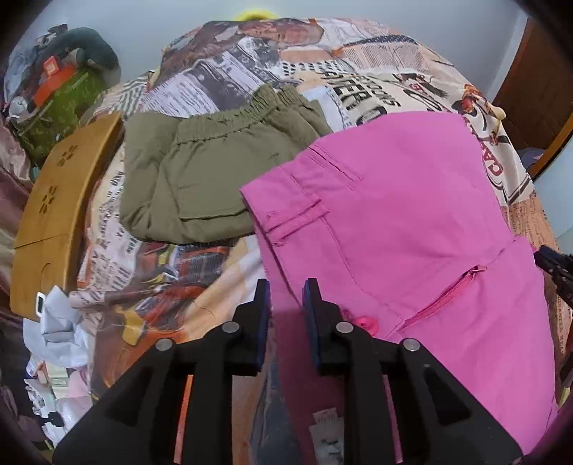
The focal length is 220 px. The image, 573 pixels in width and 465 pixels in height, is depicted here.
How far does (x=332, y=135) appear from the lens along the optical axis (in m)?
0.19

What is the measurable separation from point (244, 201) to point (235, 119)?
140mm

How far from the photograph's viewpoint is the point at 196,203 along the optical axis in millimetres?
212

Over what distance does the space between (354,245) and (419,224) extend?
0.05 m

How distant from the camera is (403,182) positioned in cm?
15.3

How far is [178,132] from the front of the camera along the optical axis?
0.25 meters

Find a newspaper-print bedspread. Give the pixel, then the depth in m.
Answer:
(251, 72), 0.352 m

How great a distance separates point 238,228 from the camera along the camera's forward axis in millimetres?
204

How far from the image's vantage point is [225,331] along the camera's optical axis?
7.3 centimetres

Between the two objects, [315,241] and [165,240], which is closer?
[315,241]

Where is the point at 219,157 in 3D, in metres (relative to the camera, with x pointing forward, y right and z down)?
(0.233, -0.078, -0.084)

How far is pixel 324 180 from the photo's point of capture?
171 mm

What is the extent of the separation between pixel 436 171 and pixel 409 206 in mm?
56

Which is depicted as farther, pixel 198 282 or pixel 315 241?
pixel 198 282

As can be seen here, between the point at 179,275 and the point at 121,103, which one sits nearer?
the point at 179,275

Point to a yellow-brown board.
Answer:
[54, 215]

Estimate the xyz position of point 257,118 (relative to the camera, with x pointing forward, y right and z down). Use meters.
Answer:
(0.250, -0.038, -0.141)

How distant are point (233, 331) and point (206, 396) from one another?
3.0cm

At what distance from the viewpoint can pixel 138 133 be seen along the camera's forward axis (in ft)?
0.75
